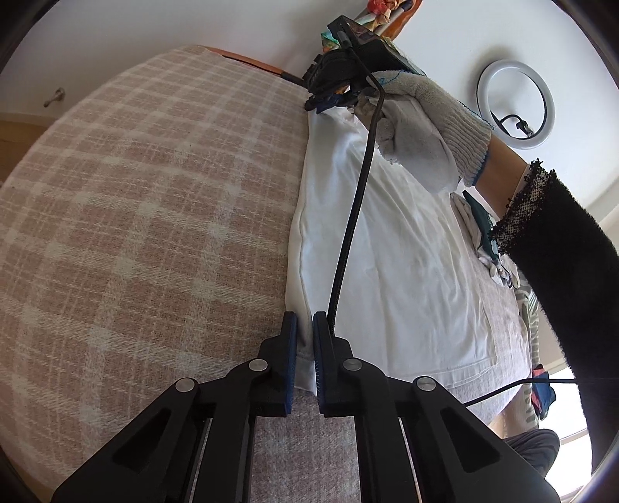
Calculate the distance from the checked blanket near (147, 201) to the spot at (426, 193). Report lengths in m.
0.419 meters

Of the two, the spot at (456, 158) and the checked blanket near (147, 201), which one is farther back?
The spot at (456, 158)

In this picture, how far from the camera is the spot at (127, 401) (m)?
0.069 meters

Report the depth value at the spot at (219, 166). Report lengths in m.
0.164 meters

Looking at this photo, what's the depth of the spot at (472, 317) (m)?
0.271 meters

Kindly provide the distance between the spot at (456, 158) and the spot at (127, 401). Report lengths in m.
0.277 meters

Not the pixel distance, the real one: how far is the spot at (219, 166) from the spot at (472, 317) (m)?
0.361 meters

